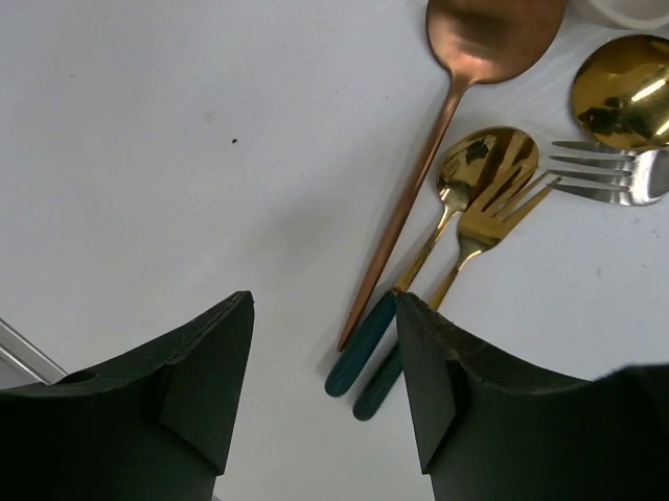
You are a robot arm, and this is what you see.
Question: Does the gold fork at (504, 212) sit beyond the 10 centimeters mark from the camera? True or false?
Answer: true

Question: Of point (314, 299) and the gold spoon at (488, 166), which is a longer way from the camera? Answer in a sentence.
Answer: Of point (314, 299) and the gold spoon at (488, 166), the one sitting further away is point (314, 299).

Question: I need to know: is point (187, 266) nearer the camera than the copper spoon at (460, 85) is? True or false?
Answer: false

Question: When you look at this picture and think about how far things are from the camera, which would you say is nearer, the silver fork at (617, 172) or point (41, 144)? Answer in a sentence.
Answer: The nearer to the camera, of the silver fork at (617, 172) and point (41, 144), is the silver fork at (617, 172).

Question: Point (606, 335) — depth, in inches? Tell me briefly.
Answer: In camera coordinates, point (606, 335) has a depth of 8.5 inches.

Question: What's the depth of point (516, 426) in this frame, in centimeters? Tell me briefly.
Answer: The camera sees point (516, 426) at a depth of 5.1 centimeters.

